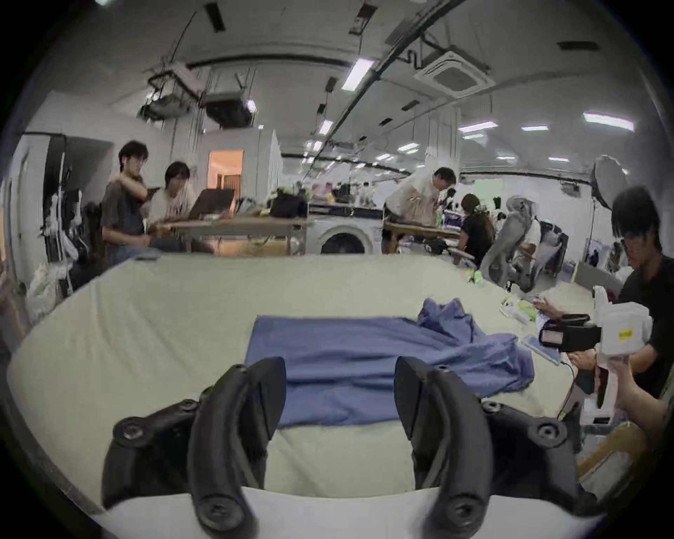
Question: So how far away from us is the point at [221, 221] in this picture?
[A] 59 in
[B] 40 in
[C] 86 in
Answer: [B]

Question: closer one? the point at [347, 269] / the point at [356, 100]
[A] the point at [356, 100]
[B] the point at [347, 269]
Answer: [B]

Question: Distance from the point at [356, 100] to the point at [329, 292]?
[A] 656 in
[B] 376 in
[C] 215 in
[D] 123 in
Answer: [C]

